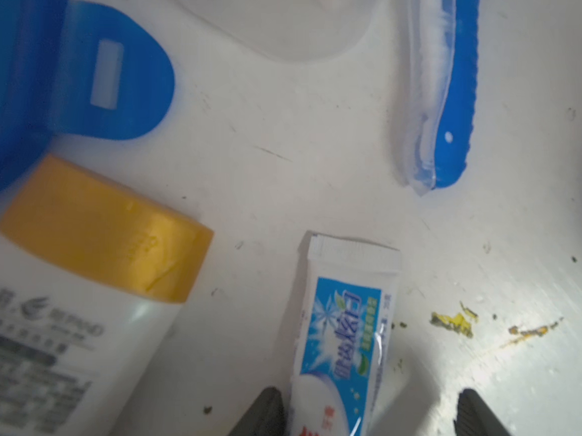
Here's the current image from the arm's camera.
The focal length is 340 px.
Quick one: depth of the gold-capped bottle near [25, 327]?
0.078 meters

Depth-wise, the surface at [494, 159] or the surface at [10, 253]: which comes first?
the surface at [10, 253]

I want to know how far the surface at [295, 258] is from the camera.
0.101 meters

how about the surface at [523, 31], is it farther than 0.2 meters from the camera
no

